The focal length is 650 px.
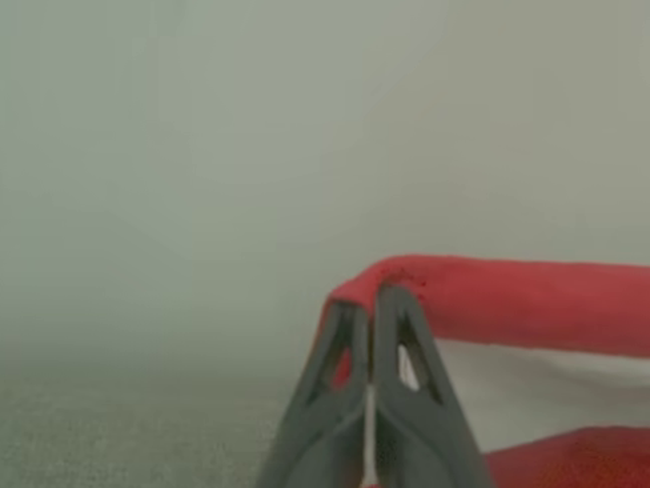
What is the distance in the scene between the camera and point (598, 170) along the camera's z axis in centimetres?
33.3

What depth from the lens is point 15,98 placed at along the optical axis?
275mm

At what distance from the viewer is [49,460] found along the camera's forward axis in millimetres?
224

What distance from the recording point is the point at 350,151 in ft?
1.009

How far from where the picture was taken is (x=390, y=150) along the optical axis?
0.311 metres

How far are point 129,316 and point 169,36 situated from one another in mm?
141

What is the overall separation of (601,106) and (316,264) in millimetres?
163

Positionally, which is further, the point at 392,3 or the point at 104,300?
the point at 104,300

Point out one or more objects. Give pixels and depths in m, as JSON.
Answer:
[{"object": "pale wall", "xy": [175, 46], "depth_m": 0.274}]

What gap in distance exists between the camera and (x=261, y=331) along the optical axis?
350 mm

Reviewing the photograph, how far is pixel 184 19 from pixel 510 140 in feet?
0.528

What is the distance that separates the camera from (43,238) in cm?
30.6

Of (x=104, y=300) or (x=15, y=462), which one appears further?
(x=104, y=300)

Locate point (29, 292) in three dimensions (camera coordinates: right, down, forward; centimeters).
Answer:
(-14.3, 2.4, 31.8)

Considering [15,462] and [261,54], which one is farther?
[261,54]

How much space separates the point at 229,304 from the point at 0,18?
0.531 feet

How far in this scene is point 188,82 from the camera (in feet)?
0.926

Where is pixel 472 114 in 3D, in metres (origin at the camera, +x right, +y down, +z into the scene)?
(0.071, -0.062, 0.308)
